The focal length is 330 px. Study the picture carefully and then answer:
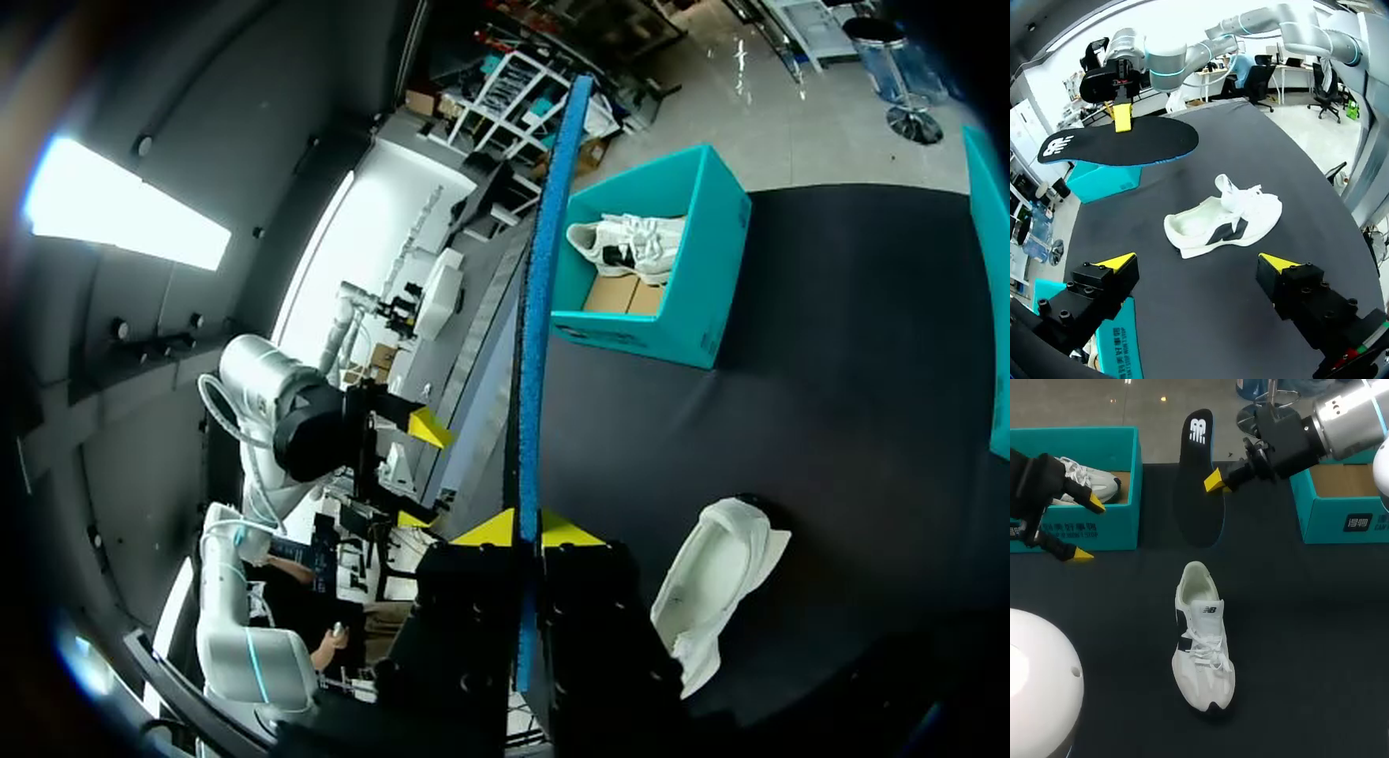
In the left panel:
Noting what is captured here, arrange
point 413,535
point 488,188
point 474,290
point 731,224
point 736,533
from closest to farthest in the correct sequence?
point 736,533 < point 731,224 < point 474,290 < point 488,188 < point 413,535

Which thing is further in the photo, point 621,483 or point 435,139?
point 435,139

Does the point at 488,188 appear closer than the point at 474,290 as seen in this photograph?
No

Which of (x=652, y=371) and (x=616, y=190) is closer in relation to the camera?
(x=652, y=371)

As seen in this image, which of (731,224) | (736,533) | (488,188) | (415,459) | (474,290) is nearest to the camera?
(736,533)

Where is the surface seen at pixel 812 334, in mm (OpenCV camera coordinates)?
(329, -63, 277)

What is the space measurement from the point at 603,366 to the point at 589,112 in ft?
10.750

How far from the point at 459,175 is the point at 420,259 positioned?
1561mm

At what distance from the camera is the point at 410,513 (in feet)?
0.956

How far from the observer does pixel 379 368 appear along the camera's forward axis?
13.480 ft

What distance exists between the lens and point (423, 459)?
1366 millimetres

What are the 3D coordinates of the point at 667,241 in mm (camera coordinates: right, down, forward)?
(212, -229, 447)

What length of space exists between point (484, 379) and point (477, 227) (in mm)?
3819

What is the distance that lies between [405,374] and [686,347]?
4073 millimetres

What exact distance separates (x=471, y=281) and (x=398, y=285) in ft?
8.205

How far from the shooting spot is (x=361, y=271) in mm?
3900

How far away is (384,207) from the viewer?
3.818 m

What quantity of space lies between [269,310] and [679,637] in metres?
4.995

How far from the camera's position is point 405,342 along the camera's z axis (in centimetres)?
411.5

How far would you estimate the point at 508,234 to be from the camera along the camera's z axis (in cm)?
148.5

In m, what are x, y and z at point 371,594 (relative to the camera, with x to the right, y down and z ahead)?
(-0.951, 1.235, 1.543)

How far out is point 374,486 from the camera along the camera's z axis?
0.310 m

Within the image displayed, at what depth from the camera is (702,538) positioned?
26.4cm
